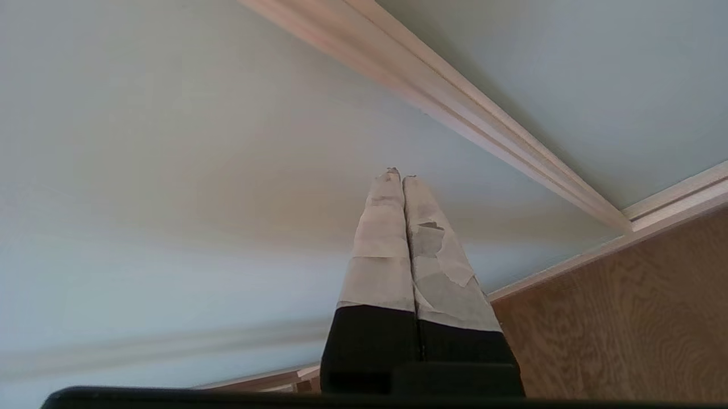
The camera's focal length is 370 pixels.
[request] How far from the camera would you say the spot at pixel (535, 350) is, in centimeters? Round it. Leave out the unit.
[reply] 84
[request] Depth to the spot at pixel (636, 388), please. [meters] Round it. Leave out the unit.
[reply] 0.71
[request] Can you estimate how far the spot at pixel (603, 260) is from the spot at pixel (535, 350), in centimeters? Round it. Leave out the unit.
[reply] 25
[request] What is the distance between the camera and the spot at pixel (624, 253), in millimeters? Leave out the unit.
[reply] 761
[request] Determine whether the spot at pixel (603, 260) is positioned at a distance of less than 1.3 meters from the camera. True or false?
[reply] true
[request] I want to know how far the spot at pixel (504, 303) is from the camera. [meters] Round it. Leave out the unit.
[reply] 0.90
